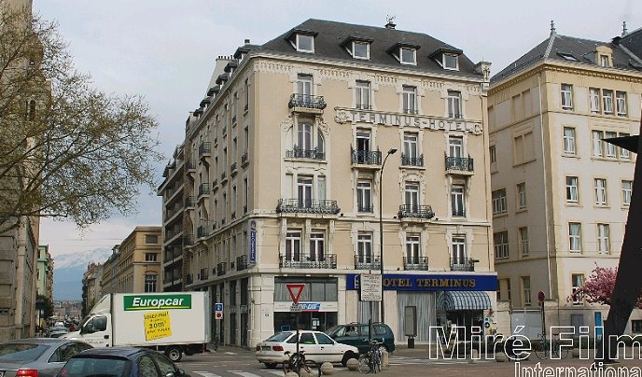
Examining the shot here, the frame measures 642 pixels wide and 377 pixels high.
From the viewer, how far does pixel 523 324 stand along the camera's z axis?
48.9 meters

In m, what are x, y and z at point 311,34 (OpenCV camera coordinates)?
(-0.64, -10.04, 48.33)

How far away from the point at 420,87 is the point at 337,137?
7.23 m

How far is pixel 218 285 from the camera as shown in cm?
5467

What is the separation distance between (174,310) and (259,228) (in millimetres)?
13366

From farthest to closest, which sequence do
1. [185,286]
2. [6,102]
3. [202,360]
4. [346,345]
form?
[185,286] → [202,360] → [346,345] → [6,102]

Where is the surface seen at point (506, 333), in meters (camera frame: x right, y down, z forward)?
(12.53, 9.82, 49.98)

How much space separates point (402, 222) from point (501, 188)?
14.8 m

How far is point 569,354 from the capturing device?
35708 mm

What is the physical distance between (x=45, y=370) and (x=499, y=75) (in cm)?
5474

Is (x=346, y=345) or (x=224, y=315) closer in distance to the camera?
(x=346, y=345)

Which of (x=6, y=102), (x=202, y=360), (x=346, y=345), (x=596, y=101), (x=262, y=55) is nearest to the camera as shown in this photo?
(x=6, y=102)

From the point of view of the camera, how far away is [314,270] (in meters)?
45.5

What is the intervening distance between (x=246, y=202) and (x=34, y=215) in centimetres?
2276

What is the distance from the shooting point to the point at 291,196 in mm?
46291

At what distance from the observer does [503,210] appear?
58.9 metres

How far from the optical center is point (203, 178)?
204 ft

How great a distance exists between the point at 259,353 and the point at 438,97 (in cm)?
2762

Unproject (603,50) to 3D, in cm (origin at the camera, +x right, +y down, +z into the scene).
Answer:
(2157, -1052, 5673)

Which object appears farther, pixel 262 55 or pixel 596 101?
pixel 596 101

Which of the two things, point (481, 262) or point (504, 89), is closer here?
point (481, 262)

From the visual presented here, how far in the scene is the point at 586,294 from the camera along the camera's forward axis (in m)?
51.5

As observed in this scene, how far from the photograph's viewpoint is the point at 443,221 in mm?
49210
